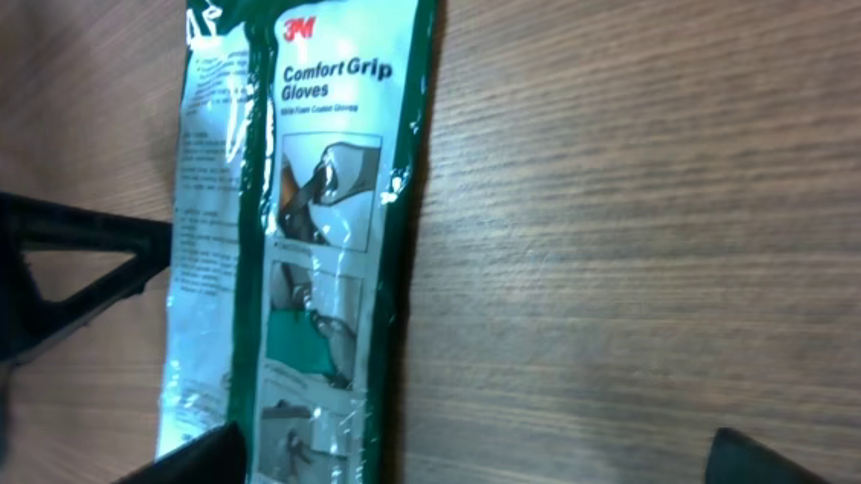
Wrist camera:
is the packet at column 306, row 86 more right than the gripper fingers No
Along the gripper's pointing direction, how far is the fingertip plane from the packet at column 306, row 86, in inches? 5 in
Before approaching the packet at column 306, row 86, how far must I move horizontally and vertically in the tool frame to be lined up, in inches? 2 in left and 2 in up
